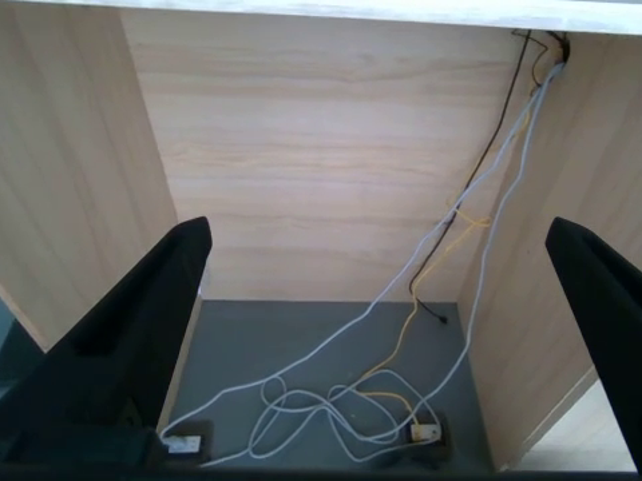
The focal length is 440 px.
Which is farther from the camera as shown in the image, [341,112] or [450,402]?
[450,402]

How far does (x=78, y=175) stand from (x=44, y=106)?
0.107m

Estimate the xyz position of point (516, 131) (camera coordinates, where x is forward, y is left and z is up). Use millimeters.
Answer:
(849, -386, 213)

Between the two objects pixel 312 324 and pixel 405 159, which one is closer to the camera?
pixel 405 159

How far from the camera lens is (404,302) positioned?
48.76 inches

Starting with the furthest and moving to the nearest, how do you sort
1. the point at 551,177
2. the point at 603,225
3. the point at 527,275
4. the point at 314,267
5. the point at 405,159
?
the point at 314,267
the point at 405,159
the point at 527,275
the point at 551,177
the point at 603,225

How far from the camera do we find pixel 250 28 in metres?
0.759

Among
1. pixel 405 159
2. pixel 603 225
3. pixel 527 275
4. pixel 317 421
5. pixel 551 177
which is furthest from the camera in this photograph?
pixel 317 421

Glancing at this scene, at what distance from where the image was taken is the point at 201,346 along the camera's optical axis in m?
1.167

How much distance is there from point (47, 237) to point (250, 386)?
0.654 meters

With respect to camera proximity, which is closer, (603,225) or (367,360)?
(603,225)

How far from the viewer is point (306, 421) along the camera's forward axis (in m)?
1.042

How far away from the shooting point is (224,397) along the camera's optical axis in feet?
3.568

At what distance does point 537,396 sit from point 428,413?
1.034 feet

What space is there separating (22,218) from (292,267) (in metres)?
0.689

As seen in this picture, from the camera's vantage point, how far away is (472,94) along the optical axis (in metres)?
0.827

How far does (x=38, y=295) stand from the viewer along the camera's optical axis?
0.581m

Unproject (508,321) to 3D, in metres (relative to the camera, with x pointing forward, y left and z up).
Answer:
(0.916, -0.402, -0.173)

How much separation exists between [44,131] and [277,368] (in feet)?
2.485

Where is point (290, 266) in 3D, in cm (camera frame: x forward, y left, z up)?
(116.1, 7.4, -7.0)

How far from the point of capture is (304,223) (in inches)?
41.72

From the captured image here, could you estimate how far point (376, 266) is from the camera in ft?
3.799

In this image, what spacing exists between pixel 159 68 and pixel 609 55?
72.7 cm
